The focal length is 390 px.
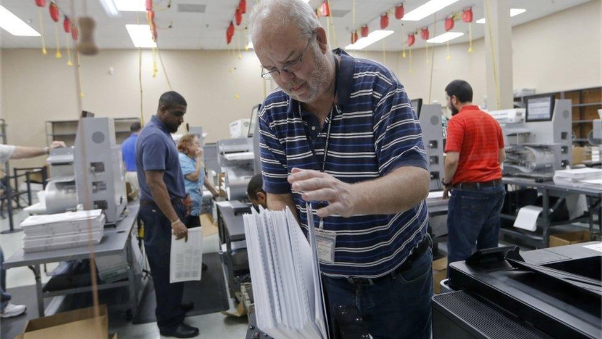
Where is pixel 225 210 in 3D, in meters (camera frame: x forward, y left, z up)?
(3.11, 0.60, -0.33)

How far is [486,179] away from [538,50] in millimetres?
7843

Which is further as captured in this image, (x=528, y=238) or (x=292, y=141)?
(x=528, y=238)

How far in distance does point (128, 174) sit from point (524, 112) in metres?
4.09

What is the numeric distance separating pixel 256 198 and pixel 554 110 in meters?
2.83

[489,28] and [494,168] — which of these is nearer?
[494,168]

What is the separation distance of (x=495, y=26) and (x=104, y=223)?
4.96 meters

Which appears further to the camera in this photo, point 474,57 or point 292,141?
point 474,57

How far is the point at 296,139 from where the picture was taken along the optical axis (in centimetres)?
98

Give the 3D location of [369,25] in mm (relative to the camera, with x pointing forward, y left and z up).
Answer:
(8047, -1425, 2992)

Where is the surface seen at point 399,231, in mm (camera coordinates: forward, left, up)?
(989, -251, -159)

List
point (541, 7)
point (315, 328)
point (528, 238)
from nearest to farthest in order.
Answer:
1. point (315, 328)
2. point (528, 238)
3. point (541, 7)

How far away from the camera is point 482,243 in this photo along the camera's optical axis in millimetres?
2711

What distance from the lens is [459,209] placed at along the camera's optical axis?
104 inches

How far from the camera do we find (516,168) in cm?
382

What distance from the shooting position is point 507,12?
4.96 metres

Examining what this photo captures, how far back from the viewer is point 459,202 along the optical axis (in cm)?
264

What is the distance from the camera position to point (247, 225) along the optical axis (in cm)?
57

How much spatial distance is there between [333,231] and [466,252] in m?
1.96

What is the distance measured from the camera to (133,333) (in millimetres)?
2549

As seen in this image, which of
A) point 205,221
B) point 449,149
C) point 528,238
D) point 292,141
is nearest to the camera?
point 292,141

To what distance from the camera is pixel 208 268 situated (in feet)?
12.4

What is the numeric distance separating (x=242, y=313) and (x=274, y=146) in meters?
1.95
